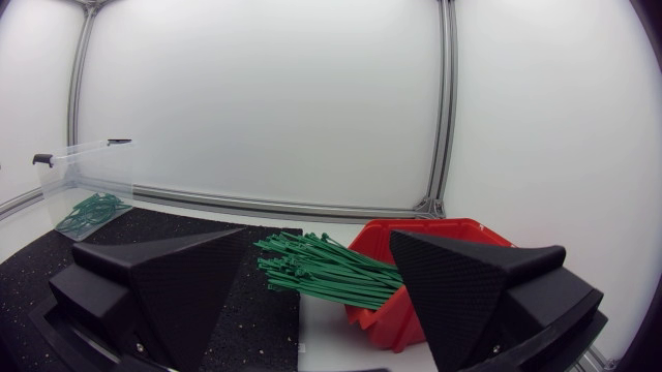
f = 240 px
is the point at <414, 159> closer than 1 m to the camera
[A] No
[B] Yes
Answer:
B
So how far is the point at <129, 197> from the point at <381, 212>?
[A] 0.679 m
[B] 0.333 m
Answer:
A
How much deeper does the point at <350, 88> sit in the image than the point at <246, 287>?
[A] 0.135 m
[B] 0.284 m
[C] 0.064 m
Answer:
B
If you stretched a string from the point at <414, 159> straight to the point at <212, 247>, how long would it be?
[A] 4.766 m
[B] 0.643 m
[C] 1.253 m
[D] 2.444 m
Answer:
B
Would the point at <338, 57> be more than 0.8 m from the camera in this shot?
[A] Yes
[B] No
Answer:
B
